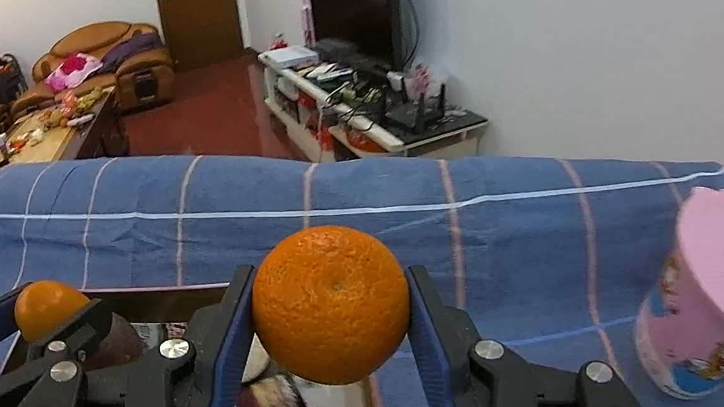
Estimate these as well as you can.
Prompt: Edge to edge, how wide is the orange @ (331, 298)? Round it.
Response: 4 cm

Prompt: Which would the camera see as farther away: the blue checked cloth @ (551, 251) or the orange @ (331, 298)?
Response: the blue checked cloth

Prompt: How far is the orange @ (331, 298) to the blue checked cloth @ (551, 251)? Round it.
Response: 18 cm

